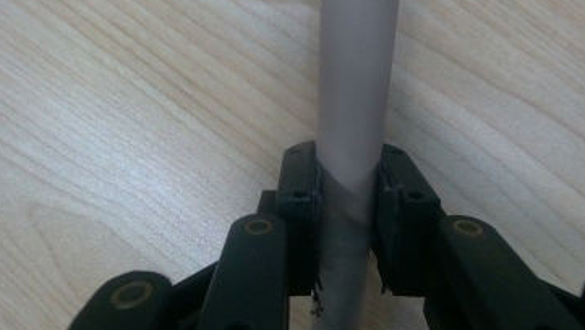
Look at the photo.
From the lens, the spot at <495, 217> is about 4 inches away.
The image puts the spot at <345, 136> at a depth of 3 inches.
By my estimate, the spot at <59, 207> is 5 inches from the camera.
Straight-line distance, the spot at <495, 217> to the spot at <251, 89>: 4 inches.
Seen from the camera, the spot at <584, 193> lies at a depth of 4 inches.
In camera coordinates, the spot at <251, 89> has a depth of 5 inches.
